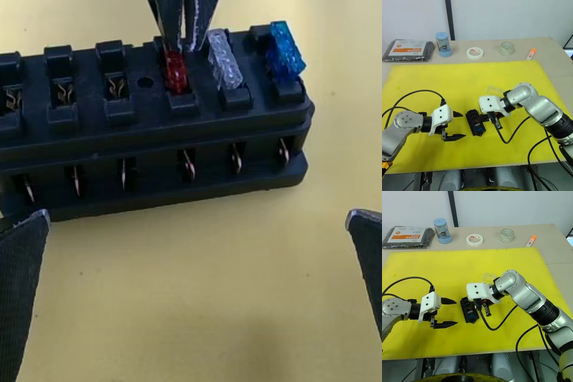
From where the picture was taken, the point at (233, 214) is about 14.2 cm away.
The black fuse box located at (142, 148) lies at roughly 12.4 cm from the camera.
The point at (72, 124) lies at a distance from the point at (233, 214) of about 5.8 cm.
